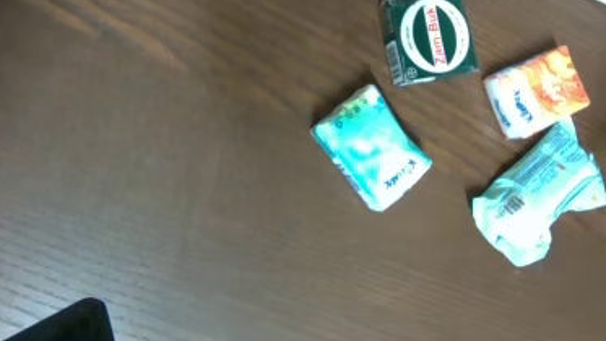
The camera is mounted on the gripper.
Q1. Grasp planning: width of the teal packet at 366,143, in centimeters? Answer in JSON.
A1. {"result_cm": 5.1}

Q2. Grasp planning: width of the round label at 434,28, in centimeters? Answer in JSON.
A2. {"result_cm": 5.4}

Q3. Give me a length estimate for the teal packet at 366,143. I need it in centimeters. Answer in JSON.
A3. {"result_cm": 7.5}

